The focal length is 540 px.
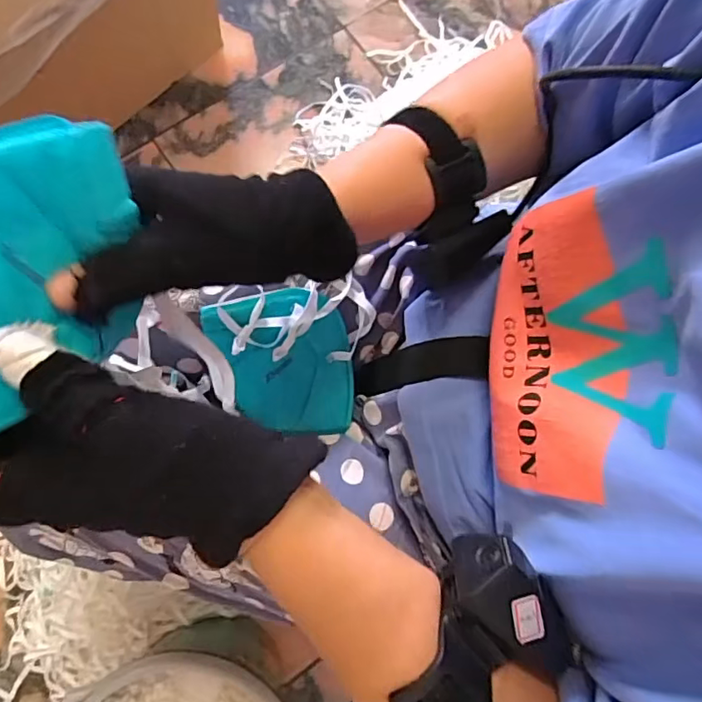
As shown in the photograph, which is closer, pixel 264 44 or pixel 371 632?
pixel 371 632

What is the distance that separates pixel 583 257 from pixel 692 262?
45 millimetres

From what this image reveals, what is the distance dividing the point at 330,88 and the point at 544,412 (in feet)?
2.688

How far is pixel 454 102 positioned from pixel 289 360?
208 mm

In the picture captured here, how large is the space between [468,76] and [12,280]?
286 millimetres

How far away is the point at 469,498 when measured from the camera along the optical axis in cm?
36.2

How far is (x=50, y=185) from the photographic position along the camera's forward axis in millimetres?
215

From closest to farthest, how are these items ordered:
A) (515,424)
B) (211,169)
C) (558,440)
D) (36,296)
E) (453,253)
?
1. (36,296)
2. (558,440)
3. (515,424)
4. (453,253)
5. (211,169)

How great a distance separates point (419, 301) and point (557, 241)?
138 mm

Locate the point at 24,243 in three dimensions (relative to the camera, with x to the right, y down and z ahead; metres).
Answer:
(-0.140, -0.047, 0.215)

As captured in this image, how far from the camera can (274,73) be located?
93.1cm

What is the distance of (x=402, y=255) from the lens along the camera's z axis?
41.7cm

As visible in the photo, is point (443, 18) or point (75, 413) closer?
point (75, 413)

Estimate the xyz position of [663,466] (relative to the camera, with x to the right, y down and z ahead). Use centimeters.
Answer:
(12.2, 4.4, 23.4)

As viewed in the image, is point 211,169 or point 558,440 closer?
point 558,440

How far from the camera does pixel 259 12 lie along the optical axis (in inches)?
37.17

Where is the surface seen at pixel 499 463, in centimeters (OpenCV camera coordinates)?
(8.4, 6.3, 33.1)

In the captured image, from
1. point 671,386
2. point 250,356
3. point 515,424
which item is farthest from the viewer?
point 250,356

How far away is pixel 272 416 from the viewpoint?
40.9cm

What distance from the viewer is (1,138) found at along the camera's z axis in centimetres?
20.1

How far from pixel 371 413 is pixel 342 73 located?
2.476ft

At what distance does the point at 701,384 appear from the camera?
0.747 feet

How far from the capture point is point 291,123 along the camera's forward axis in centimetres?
91.0
